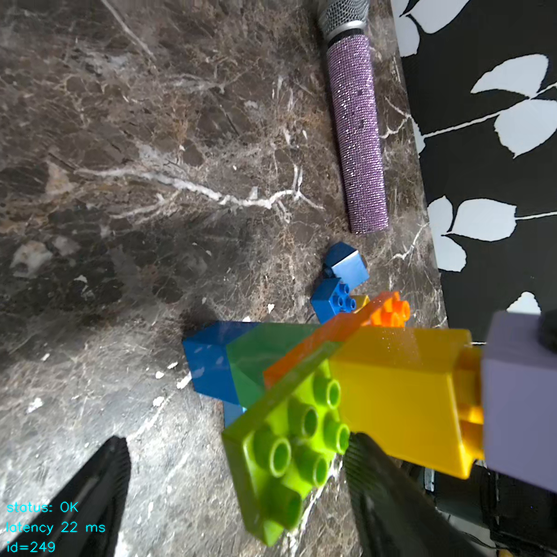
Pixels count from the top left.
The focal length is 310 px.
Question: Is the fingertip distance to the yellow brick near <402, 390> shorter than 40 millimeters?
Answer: No

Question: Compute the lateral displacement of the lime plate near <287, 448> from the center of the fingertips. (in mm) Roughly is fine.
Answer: Something like 16 millimeters to the right.

